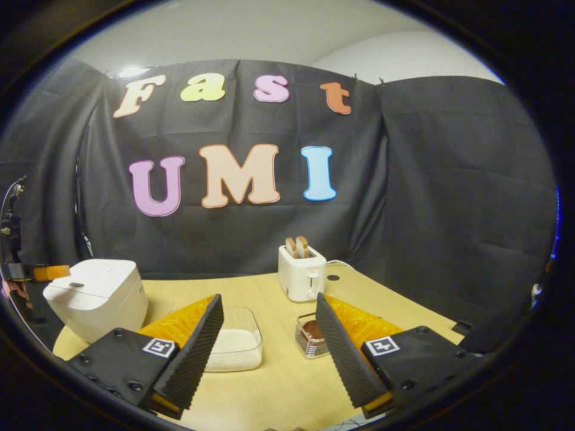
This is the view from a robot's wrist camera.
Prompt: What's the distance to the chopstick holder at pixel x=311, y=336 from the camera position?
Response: 31.3 centimeters

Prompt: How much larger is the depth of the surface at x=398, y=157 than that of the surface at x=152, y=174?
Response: 26.1 centimeters

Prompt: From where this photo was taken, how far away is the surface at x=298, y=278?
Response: 55.4 centimeters

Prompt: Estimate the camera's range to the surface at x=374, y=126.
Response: 98.6 centimeters

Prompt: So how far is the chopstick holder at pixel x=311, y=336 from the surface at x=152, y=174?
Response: 90.3 centimeters

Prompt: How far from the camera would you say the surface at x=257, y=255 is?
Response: 88.7 centimeters

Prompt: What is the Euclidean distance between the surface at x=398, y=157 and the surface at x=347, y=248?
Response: 68.2 centimeters

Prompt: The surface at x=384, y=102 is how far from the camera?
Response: 95.5 centimeters

